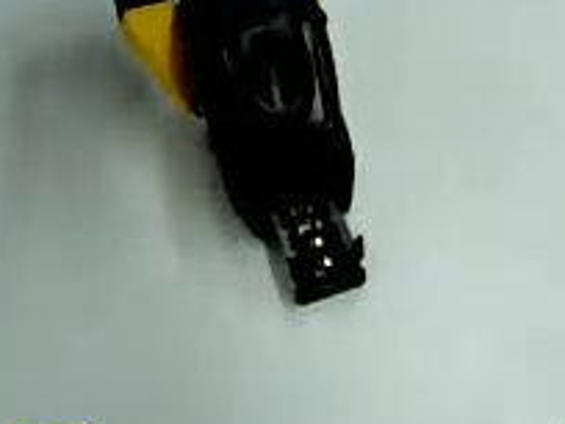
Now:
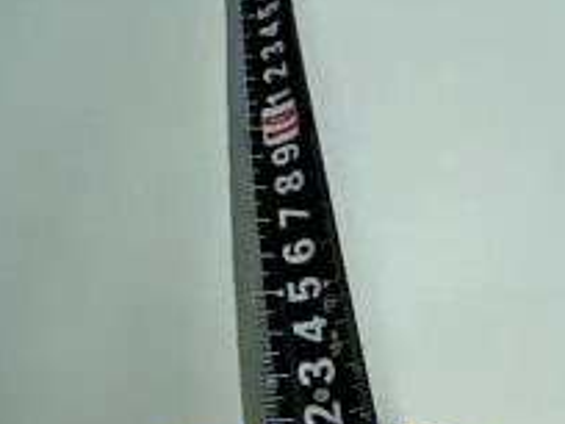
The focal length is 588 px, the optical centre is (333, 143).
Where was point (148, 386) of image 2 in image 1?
out of view
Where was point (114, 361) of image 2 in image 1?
out of view
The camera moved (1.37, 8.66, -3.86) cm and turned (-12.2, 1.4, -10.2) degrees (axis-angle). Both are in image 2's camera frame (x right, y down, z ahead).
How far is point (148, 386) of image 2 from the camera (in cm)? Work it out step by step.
In image 1: out of view, so can't triangulate
Depth by eye ≈ 13.2 cm
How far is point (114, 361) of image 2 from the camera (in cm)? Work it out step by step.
In image 1: out of view, so can't triangulate
Depth by eye ≈ 13.5 cm
